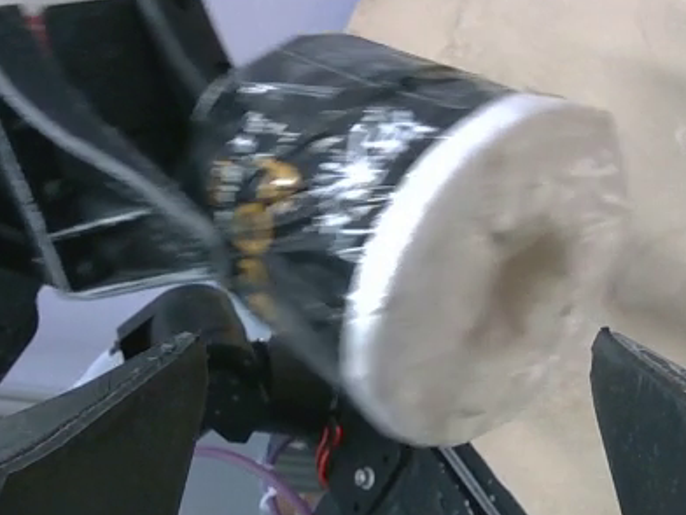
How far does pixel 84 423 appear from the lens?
0.097 m

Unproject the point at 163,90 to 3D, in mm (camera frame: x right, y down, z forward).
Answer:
(-69, -65, 273)

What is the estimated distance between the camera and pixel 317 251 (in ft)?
0.551

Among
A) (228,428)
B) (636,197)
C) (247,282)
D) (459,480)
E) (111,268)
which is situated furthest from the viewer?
(228,428)

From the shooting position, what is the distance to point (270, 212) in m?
0.184

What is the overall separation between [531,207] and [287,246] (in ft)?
0.203

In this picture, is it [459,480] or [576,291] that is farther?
[459,480]

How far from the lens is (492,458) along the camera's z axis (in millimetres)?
373

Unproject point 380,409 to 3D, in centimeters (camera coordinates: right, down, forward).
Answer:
(0.9, 3.6, 16.4)

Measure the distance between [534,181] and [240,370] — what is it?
0.287 m

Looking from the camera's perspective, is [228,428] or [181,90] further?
[228,428]

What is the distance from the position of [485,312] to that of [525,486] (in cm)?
21.7

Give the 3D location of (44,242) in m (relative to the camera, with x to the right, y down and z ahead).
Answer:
(-0.101, -0.005, 0.243)

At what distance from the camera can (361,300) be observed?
0.152 metres

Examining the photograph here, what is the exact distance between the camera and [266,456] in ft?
1.827

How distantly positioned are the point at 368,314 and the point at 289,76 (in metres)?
0.085

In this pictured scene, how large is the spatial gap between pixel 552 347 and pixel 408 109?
0.261ft

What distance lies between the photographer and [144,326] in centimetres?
43.0

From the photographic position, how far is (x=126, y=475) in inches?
4.33

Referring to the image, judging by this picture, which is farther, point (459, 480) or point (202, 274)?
point (459, 480)

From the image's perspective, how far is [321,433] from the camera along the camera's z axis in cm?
48.1

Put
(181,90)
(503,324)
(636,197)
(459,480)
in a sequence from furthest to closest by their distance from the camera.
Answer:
(459,480)
(636,197)
(181,90)
(503,324)

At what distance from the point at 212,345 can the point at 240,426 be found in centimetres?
5.9
